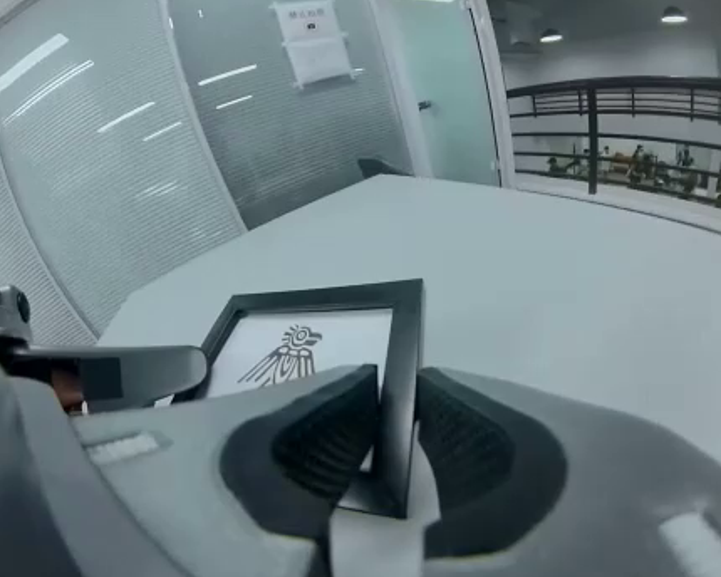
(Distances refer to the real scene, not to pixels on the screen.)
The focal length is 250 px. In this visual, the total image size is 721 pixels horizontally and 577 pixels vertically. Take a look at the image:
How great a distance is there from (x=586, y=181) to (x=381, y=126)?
199.8cm

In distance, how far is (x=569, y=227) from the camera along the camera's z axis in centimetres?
32.7

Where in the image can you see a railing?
(641, 140)

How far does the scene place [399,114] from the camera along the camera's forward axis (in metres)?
1.371

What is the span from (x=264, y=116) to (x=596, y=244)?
4.798 ft

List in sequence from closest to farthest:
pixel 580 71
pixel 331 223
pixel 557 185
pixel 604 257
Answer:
1. pixel 604 257
2. pixel 331 223
3. pixel 557 185
4. pixel 580 71

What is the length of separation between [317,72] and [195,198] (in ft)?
3.092

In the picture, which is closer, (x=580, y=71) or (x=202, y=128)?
(x=202, y=128)

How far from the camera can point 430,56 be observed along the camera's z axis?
1.353 meters

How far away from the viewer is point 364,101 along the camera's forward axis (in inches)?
49.71

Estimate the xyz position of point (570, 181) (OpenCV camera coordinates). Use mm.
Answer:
(1978, -943, 1775)

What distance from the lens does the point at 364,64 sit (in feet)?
3.773

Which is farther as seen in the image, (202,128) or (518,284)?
(202,128)

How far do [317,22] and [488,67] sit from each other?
4.742 feet

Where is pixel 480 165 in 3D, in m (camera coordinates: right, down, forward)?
(1.130, -1.149, 2.049)

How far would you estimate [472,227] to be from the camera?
1.397 ft

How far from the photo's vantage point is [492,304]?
0.930ft

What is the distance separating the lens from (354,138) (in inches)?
53.25
